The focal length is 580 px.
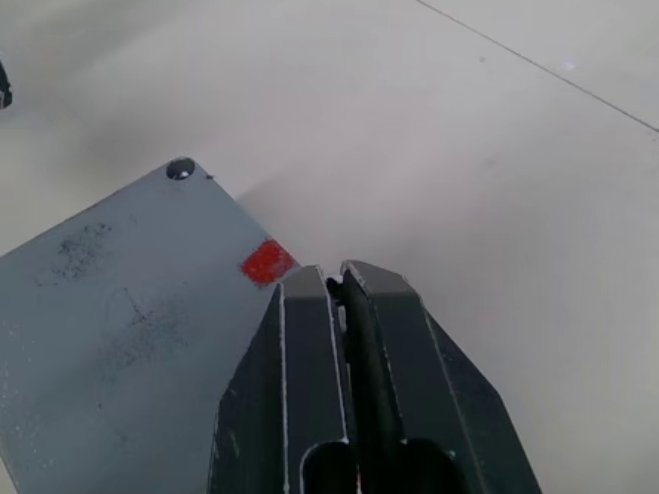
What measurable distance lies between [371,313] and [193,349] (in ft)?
0.17

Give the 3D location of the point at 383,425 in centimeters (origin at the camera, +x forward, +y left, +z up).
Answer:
(6.4, -0.6, -2.0)

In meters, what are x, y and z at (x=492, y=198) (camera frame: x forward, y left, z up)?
(0.209, -0.057, 0.017)

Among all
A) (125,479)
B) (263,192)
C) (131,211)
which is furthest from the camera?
(263,192)

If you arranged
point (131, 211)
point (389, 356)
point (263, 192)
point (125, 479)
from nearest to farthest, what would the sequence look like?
point (389, 356) → point (125, 479) → point (131, 211) → point (263, 192)

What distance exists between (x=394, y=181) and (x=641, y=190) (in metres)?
0.09

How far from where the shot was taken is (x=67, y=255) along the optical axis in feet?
0.42

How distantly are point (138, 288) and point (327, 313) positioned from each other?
0.208ft

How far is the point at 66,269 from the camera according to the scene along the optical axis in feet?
0.42

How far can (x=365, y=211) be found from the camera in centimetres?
20.6

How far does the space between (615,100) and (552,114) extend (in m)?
0.03

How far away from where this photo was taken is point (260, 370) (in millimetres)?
69

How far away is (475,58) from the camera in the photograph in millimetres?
258

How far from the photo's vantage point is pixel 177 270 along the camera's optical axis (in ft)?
0.42

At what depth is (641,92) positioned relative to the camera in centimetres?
24.0

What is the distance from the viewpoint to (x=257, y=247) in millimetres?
131

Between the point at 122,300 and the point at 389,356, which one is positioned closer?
the point at 389,356

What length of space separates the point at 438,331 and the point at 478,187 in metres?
0.15

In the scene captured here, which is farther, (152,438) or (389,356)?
(152,438)

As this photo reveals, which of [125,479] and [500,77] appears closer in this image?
[125,479]

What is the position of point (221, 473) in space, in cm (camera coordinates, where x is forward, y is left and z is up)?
(5.9, 1.1, -2.4)

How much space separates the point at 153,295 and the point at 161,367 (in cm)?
1.8

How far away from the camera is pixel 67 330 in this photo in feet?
0.38
